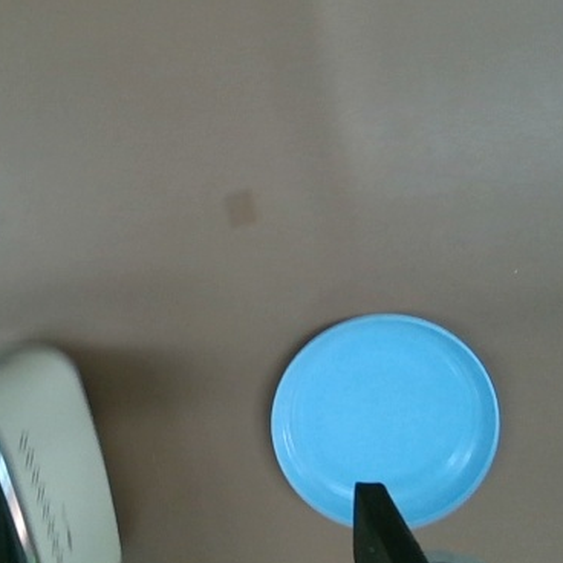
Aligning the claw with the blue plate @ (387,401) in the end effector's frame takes 16 cm to the right and 8 cm down.
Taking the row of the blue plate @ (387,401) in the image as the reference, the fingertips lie below it.
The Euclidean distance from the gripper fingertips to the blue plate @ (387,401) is 41 cm.
